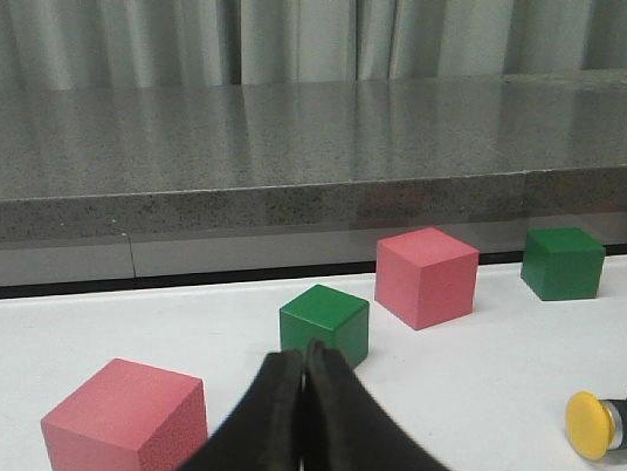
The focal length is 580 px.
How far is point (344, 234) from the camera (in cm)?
54.3
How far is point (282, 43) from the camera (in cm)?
101.7
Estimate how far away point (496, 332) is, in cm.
46.4
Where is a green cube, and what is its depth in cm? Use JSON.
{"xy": [563, 260], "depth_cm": 48.5}
